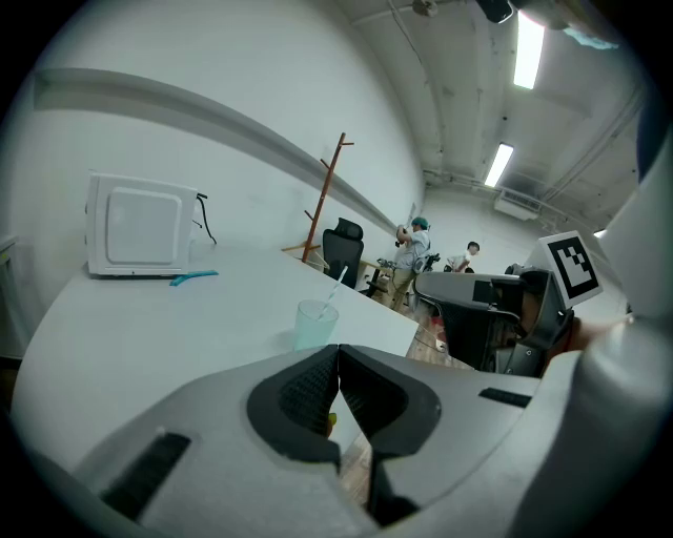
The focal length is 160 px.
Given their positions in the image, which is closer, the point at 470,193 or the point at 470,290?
the point at 470,290

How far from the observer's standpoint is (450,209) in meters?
3.44

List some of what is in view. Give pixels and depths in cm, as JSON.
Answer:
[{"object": "cup", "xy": [314, 324], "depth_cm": 26.1}]

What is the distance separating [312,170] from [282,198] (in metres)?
0.38

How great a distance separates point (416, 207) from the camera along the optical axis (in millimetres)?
3483

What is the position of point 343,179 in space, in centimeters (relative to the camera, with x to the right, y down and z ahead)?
(7.0, -81.9, 134.9)

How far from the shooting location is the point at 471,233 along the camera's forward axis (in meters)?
3.19

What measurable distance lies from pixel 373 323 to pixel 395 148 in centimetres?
241.6

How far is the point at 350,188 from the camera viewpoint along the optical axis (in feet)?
5.06

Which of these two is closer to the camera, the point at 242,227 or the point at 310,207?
the point at 242,227

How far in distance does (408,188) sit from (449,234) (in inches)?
72.58

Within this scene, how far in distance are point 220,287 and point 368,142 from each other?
1827mm

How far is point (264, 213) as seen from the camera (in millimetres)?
1063

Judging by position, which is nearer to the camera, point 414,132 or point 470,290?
point 470,290

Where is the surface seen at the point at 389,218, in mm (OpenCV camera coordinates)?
(874, -815, 2445)

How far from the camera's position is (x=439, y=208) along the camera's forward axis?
3.61m

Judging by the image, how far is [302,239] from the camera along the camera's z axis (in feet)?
4.71

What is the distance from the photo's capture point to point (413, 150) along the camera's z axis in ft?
7.66
